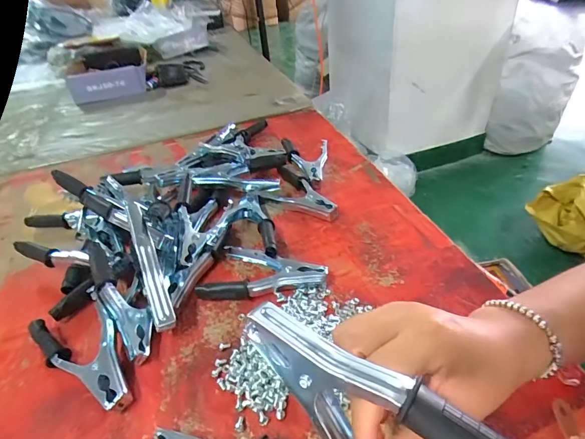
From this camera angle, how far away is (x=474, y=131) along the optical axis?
2336 millimetres

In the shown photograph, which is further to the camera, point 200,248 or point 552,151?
point 552,151

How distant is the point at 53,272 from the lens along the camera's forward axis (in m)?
0.489

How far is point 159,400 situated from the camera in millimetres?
346

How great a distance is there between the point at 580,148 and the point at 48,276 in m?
2.554

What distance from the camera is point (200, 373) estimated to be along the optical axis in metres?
0.364

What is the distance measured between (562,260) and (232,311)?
167.5 centimetres

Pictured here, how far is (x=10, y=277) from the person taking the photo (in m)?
0.489

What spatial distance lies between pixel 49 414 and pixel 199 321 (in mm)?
155

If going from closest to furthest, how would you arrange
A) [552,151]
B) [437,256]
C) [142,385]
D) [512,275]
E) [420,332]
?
1. [420,332]
2. [142,385]
3. [437,256]
4. [512,275]
5. [552,151]

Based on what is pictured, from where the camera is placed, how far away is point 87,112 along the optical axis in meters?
0.978

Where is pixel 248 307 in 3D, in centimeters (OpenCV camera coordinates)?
(-4.9, 9.9, 42.2)

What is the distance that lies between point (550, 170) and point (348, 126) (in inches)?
50.76

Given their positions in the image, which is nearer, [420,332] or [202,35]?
[420,332]

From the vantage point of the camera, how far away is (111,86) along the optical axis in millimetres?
1007

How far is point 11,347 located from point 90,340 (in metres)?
0.087

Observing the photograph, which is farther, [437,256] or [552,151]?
[552,151]

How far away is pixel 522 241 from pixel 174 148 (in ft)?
5.019

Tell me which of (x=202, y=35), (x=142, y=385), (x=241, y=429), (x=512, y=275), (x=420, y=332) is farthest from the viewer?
(x=202, y=35)

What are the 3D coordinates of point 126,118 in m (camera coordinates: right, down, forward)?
(-0.411, -0.252, 0.927)

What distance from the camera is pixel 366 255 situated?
464 mm

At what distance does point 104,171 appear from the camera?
72.4 centimetres

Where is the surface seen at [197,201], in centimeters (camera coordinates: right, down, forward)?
(-14.8, -2.8, 58.1)
